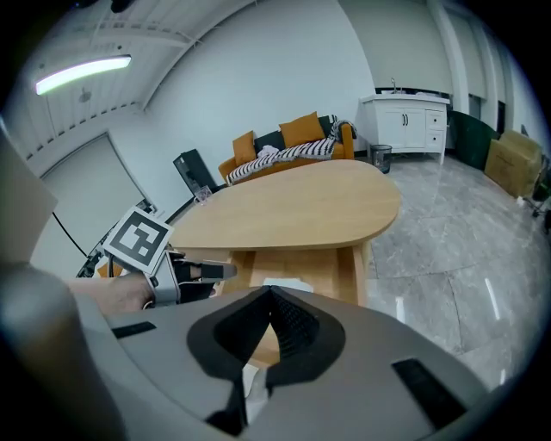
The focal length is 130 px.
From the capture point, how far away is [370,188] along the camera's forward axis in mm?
302

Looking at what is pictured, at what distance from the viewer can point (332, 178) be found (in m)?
0.411

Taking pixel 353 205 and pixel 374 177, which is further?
pixel 374 177

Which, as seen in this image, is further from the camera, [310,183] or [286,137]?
[286,137]

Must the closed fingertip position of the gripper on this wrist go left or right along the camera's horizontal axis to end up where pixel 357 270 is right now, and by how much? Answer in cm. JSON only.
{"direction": "right", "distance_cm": 17.3}

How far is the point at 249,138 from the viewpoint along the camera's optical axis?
1.780m

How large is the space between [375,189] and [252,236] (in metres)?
0.355

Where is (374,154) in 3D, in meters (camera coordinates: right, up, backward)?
(1.112, 0.750, -1.099)

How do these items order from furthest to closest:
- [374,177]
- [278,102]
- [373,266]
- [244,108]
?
[244,108]
[278,102]
[373,266]
[374,177]

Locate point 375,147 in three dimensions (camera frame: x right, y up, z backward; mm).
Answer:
(1128, 830, -1081)

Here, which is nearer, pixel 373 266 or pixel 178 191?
pixel 373 266

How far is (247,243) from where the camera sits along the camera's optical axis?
318mm

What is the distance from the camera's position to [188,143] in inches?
85.07

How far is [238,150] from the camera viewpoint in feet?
6.009

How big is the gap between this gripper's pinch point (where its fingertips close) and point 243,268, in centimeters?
32.6

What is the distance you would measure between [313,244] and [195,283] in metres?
0.212

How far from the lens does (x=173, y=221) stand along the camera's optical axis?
2560mm

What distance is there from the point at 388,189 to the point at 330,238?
0.762 ft

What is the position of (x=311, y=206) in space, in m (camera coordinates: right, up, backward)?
(0.104, 0.047, -0.338)

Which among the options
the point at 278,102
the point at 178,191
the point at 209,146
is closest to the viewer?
the point at 278,102

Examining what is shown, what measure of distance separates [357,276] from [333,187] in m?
0.264

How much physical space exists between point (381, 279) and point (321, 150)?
1.221 m

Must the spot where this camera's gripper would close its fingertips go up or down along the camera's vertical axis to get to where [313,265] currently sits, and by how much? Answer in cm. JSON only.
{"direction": "down", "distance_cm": 5.7}

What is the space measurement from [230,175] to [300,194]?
1.611 meters

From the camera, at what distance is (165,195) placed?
251.1 cm

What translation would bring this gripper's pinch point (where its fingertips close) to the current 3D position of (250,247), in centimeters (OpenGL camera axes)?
(-4.6, -0.4, -19.7)

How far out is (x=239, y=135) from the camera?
1.889 metres
